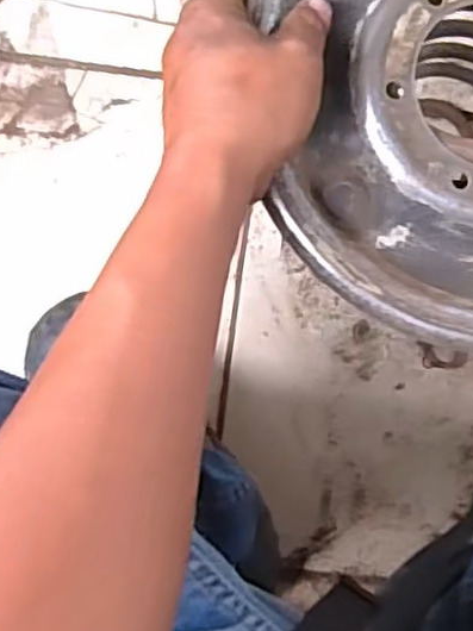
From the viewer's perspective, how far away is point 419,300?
1.249 feet

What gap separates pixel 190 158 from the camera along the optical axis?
13.06 inches

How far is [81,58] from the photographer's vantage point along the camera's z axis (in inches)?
28.15

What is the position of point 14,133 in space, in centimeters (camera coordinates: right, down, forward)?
(-18.9, -16.0, 72.0)

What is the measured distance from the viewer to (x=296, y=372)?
0.696 meters

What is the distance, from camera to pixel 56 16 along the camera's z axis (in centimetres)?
71.2

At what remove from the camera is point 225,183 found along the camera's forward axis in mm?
330

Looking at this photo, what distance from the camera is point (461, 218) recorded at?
394mm

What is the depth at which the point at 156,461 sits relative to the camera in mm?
296

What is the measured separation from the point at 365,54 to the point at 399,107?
3.4cm

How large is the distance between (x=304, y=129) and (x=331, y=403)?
0.373 meters

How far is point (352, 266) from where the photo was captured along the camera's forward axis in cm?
37.9

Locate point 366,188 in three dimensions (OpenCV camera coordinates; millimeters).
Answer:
(67, -65, 403)

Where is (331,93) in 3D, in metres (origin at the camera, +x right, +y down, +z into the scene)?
(0.050, -0.118, 0.411)

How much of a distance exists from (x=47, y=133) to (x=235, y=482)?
0.343 meters
